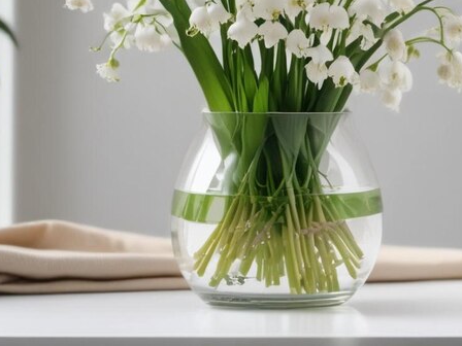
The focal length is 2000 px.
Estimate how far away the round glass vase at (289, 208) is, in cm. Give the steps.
Endpoints: (170, 212), (382, 210)
True span ~ 13.8 cm
Apparent span = sqrt((382 - 170)**2 + (212 - 210)**2) = 212 px
Depth = focal length * true span / apparent span = 2000 * 13.8 / 212 = 130.2 cm
